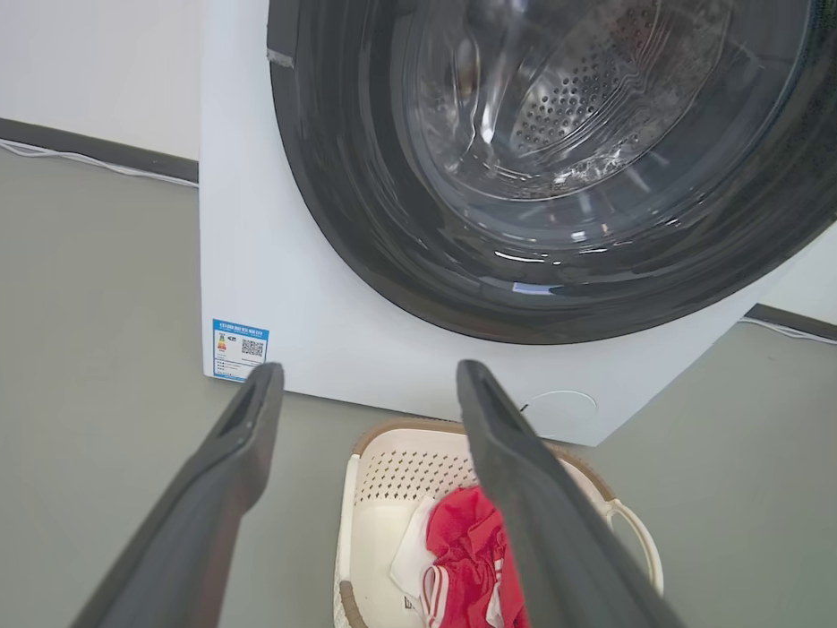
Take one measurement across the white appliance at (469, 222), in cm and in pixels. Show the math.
Physical size ≈ 58.8 cm
Edges: (200, 222), (829, 222)
Apparent size = 829 - 200 = 629 px
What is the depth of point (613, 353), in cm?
54.4
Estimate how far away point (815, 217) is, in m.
0.373
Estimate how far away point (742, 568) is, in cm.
61.5
